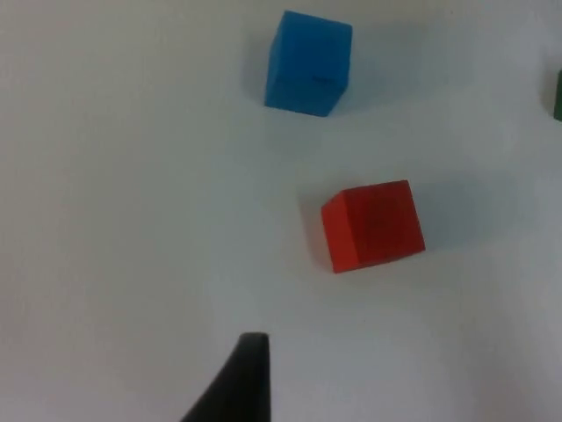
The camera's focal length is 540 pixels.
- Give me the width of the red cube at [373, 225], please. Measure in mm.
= 66
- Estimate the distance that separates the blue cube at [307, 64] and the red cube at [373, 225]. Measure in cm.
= 11.5
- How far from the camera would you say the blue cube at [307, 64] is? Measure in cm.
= 35.9
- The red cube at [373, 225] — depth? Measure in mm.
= 342
